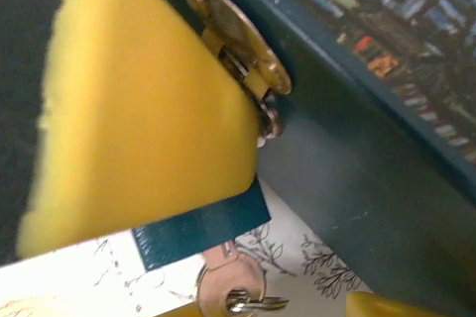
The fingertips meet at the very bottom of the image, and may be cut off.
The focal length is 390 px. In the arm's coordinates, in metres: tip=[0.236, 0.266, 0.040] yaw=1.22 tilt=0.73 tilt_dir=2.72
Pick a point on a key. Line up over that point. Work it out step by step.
Key: at (225, 291)
Going straight down, the gripper lands at: (284, 305)
Gap right in the picture ≈ -0.014 m
Gap up in the picture ≈ 0.006 m
Picture right, in the arm's axes = (cos(yaw), sin(yaw)) = (cos(1.22), sin(1.22)) = (0.344, 0.939)
Picture up, in the arm's axes = (-sin(yaw), cos(yaw)) = (-0.939, 0.344)
Move = gap right × picture right + gap up × picture up = -0.014 × (0.344, 0.939) + 0.006 × (-0.939, 0.344) = (-0.010, -0.011) m
New position = tip + move = (0.236, 0.266) + (-0.010, -0.011) = (0.226, 0.255) m
Distance to move = √((-0.010)² + (-0.011)²) = 0.015 m
Lined up already (within 0.02 m)? 0.015 < 0.02, so yes
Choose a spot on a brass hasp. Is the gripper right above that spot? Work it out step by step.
Brass hasp: at (238, 31)
Going straight down, the gripper lands at: (284, 305)
Gap right in the picture ≈ -0.010 m
Gap up in the picture ≈ 0.042 m
Picture right, in the arm's axes = (cos(yaw), sin(yaw)) = (cos(1.22), sin(1.22)) = (0.344, 0.939)
Picture up, in the arm's axes = (-sin(yaw), cos(yaw)) = (-0.939, 0.344)
Move = gap right × picture right + gap up × picture up = -0.010 × (0.344, 0.939) + 0.042 × (-0.939, 0.344) = (-0.043, 0.005) m
New position = tip + move = (0.236, 0.266) + (-0.043, 0.005) = (0.193, 0.271) m
Distance to move = √((-0.043)² + 0.005²) = 0.043 m
Lined up (within 0.02 m)? 0.043 ≥ 0.02, so no
